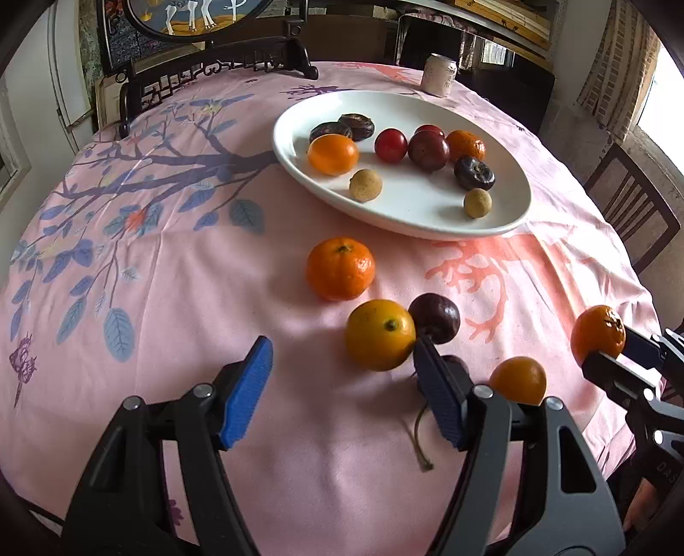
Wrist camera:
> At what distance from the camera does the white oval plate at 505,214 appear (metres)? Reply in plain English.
From the viewpoint of this photo, the white oval plate at 505,214 is 0.190m away.
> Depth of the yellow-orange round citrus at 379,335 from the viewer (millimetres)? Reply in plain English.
The z-distance from the camera to the yellow-orange round citrus at 379,335 is 112mm.
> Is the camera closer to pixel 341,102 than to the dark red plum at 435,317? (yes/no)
No.
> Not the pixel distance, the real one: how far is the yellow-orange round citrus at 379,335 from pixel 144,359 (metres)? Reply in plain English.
Measured point to point, the yellow-orange round citrus at 379,335 and pixel 144,359 are 0.136m apart.
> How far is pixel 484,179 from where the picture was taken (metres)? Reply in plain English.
The camera is separated from pixel 484,179 by 0.205m.
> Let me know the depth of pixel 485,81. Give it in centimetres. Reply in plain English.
The range from the camera to pixel 485,81 is 150.4cm.
